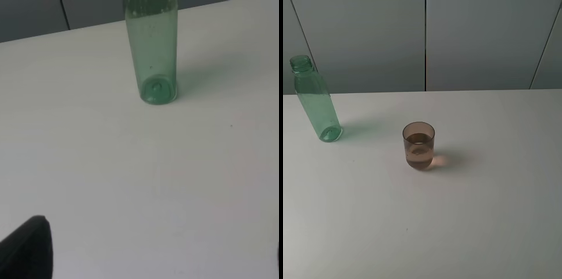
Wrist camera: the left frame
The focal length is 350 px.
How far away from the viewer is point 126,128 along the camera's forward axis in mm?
492

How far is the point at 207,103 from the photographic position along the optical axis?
509 millimetres

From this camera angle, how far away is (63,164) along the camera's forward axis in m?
0.459

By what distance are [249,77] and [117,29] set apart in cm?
26.1

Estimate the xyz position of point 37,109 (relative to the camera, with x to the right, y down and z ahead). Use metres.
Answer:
(-0.152, -0.045, 0.531)

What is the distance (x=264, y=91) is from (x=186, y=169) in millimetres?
186

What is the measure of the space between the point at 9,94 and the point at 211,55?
0.328 metres

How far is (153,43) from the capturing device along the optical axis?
1.412ft

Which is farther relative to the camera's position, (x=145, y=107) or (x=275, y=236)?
(x=145, y=107)

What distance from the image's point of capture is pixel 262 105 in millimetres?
495

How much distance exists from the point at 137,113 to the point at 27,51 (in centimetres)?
25.5

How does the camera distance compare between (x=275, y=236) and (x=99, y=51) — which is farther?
(x=99, y=51)

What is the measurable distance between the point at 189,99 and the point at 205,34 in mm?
169

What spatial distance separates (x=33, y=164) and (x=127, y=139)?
0.416 feet

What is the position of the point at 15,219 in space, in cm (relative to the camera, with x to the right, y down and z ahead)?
(-14.3, 9.2, 41.4)

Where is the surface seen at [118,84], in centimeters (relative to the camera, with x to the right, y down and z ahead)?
(-3.3, -8.6, 55.4)

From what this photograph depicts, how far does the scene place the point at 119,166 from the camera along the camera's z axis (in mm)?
445

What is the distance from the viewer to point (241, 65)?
1.832 feet

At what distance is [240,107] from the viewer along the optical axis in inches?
19.50

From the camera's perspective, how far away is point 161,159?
44.5 centimetres
